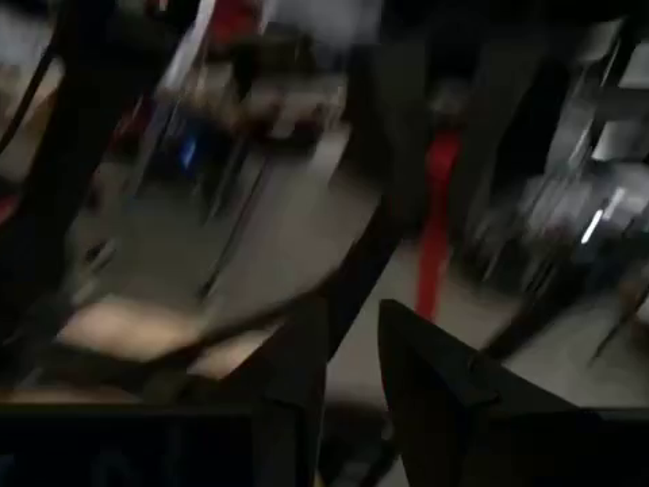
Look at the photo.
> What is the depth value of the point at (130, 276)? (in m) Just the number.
2.31
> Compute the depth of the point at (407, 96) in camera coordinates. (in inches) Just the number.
6
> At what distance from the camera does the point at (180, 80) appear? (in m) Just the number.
2.03
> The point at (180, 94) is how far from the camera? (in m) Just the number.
2.01
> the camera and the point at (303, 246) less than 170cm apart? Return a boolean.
false
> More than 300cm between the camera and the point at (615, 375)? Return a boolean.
true
